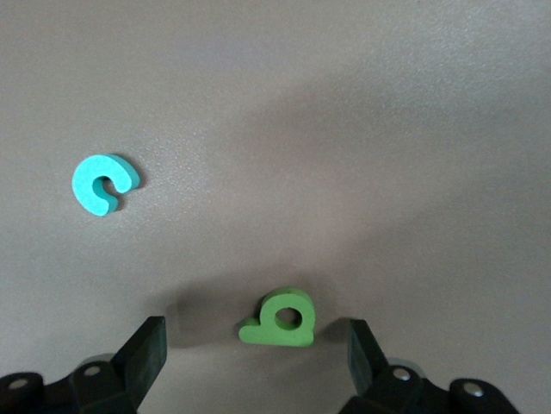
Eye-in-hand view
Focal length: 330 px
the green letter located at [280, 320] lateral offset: Right by 1.1 cm.
